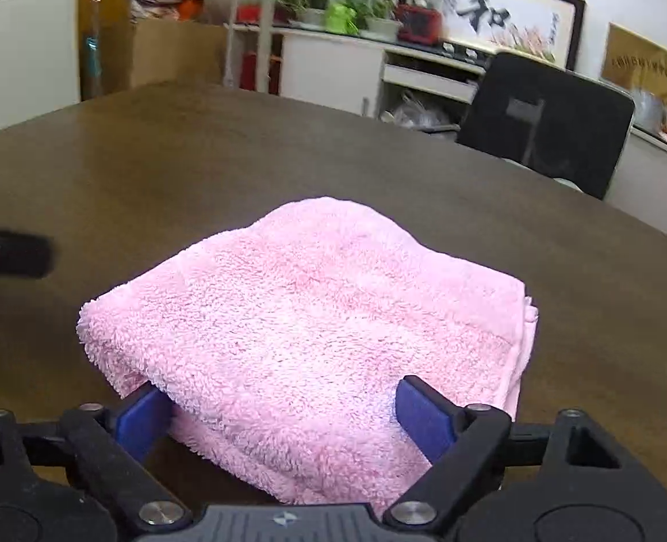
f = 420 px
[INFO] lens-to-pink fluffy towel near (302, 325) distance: 5.8 inches
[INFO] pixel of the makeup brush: no makeup brush visible
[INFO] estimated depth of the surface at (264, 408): 4.5 inches
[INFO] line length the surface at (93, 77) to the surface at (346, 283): 55.0 inches
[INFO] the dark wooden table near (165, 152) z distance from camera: 15.1 inches
